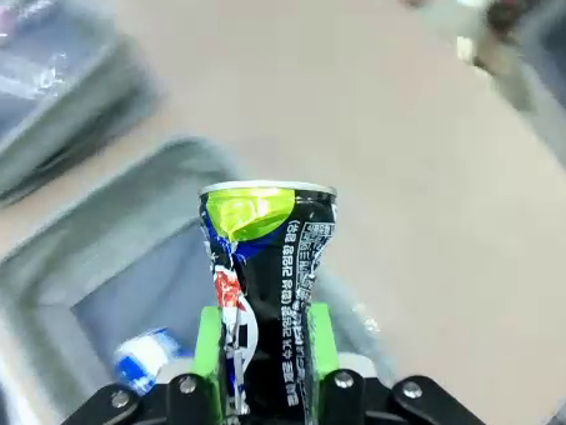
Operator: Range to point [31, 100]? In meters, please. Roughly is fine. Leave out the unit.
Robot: 0.44
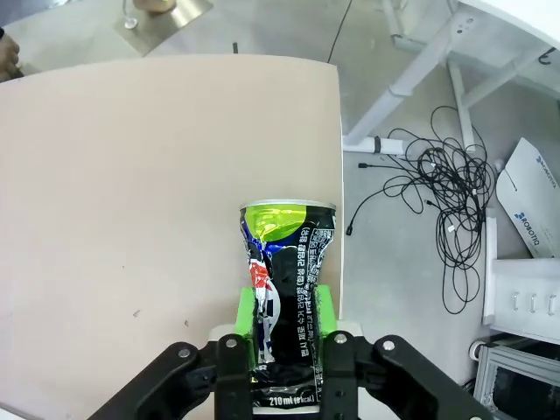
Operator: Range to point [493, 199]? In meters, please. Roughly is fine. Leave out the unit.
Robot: 1.11
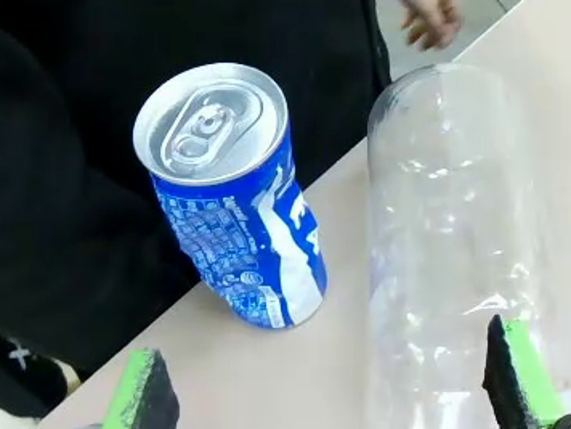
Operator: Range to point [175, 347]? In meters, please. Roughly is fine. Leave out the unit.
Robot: 0.28
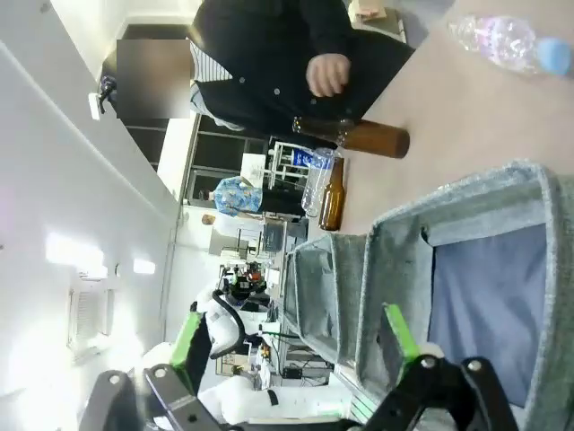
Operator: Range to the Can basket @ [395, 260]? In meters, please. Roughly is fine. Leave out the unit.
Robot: 0.42
